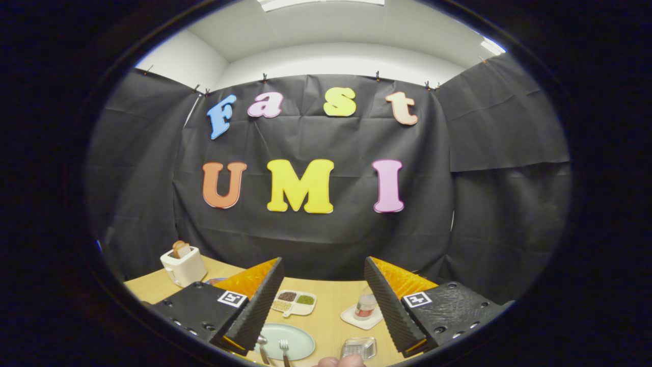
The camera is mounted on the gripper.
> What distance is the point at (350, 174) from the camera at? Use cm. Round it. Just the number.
84
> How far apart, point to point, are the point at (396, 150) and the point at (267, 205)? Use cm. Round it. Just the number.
79
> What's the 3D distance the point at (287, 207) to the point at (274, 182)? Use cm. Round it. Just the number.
17
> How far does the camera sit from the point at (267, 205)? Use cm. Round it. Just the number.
80
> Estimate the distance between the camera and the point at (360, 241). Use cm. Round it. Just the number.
78
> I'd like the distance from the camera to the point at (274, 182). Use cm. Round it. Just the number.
82
